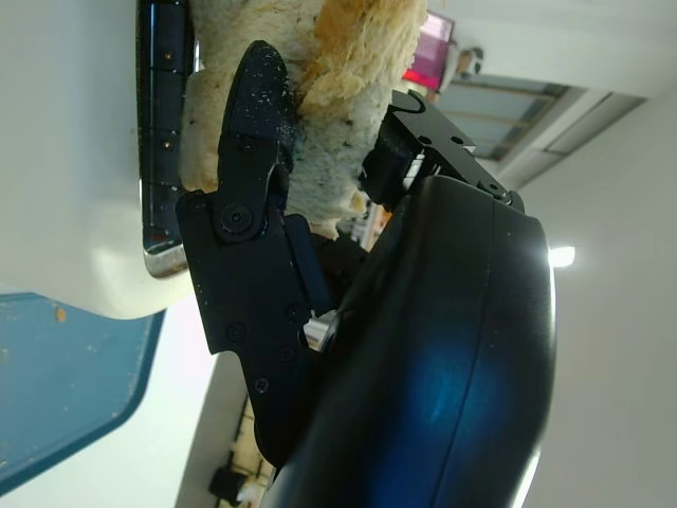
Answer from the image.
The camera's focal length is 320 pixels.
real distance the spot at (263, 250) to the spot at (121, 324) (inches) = 13.2
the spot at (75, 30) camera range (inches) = 3.4
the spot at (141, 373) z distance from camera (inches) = 14.9
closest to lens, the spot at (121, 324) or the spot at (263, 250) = spot at (263, 250)
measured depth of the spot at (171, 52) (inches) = 5.2
